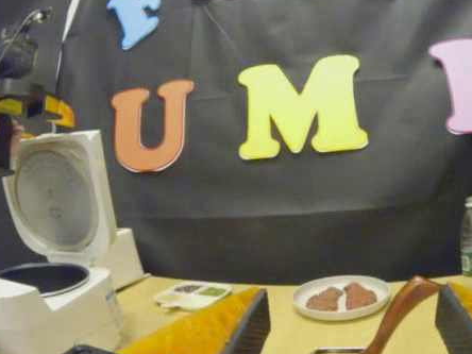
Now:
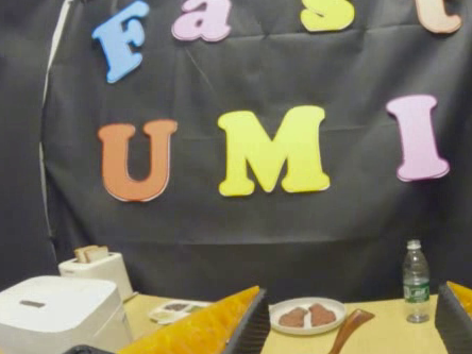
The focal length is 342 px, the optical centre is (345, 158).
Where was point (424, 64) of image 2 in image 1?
[466, 10]
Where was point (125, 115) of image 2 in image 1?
[140, 79]
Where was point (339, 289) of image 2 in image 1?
[381, 265]
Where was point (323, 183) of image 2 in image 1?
[360, 140]
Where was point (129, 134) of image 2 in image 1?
[142, 99]
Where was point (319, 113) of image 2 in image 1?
[352, 62]
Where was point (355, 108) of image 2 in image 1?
[393, 57]
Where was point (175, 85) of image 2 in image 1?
[193, 44]
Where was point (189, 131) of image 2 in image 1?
[207, 90]
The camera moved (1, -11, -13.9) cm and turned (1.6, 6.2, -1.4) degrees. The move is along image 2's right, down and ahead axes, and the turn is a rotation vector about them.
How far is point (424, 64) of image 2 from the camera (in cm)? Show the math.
Same point in image 1: (466, 10)
Lens distortion: too large to triangulate
Depth by eye ≈ 107.2 cm
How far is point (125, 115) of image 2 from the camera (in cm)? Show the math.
Same point in image 1: (140, 79)
Lens distortion: too large to triangulate
Depth by eye ≈ 100.8 cm
